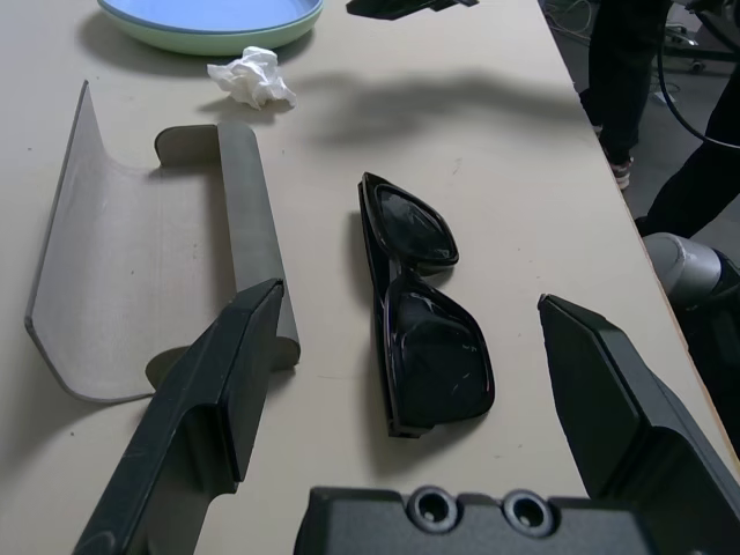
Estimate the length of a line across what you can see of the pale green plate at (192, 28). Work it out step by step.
True span: about 15.3 cm
Endpoints: (119, 28), (311, 28)
Span in the image = 311 - 119 = 192 px
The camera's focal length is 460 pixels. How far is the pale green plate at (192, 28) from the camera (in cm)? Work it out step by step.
Depth = focal length * true span / span in the image = 460 * 15.3 / 192 = 36.7 cm
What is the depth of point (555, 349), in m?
0.114
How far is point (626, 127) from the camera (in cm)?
151.1
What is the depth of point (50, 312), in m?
0.151
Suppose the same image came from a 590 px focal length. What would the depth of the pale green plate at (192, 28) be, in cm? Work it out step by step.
Depth = focal length * true span / span in the image = 590 * 15.3 / 192 = 47.0 cm
